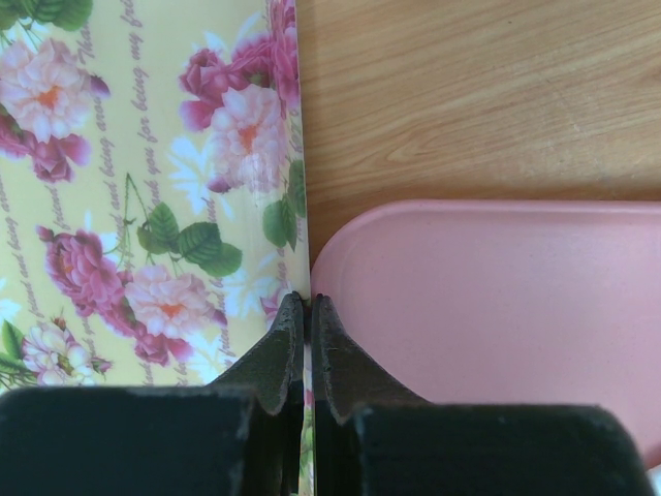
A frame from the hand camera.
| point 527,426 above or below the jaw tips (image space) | below |
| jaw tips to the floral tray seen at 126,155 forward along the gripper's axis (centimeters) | 4 |
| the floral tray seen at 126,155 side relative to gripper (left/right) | left |
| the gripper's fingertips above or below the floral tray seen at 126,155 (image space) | below |
